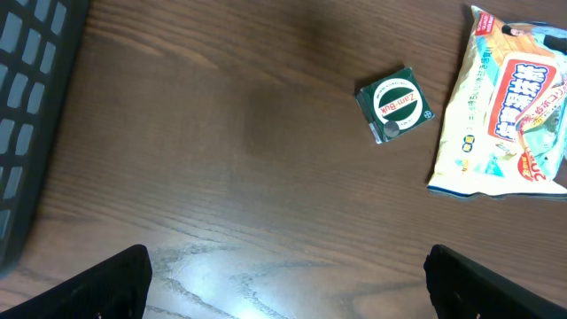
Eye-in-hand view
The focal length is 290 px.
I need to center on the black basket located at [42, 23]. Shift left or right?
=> Left.
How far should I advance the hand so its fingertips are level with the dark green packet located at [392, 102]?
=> ~228 mm.
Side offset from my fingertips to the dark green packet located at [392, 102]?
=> Right: 112 mm.
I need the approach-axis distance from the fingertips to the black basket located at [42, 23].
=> ~182 mm.
